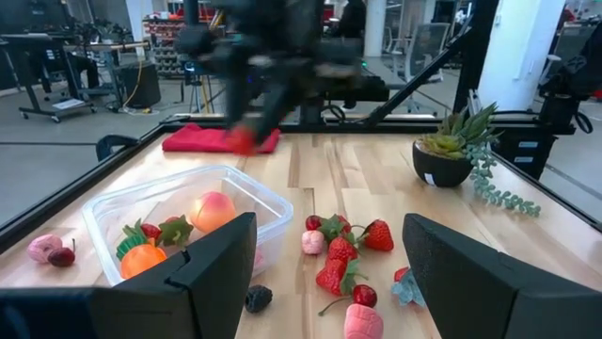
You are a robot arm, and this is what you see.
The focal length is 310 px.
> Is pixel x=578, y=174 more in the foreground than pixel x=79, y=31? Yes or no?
yes
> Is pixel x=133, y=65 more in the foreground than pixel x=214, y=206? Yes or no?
no
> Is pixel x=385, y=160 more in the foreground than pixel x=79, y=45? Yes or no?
yes
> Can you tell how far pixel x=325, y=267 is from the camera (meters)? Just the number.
0.30
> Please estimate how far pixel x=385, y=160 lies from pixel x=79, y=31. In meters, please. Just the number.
4.77
